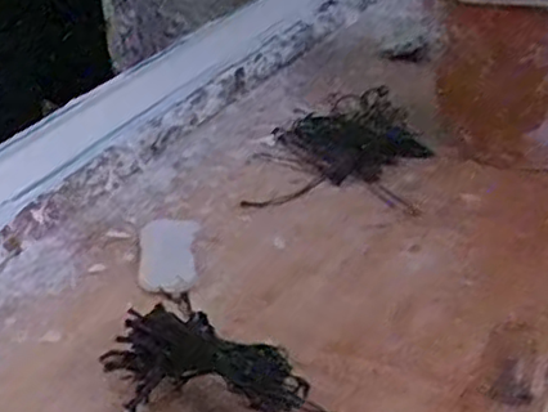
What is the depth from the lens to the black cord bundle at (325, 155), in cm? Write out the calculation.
Edges: (261, 152), (428, 158)
Real span across the line of sight ≈ 18.7 cm
Span in the image = √((428 - 261)² + (158 - 152)²) = 167 px
Focal length ≈ 850 px
Depth = focal length × real span / span in the image = 850 × 18.7 / 167 = 95.2 cm
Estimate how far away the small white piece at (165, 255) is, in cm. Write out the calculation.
Edges: (168, 218), (168, 292)
Real span across the line of sight ≈ 6.8 cm
Span in the image = 292 - 218 = 74 px
Depth = focal length × real span / span in the image = 850 × 6.8 / 74 = 78.1 cm
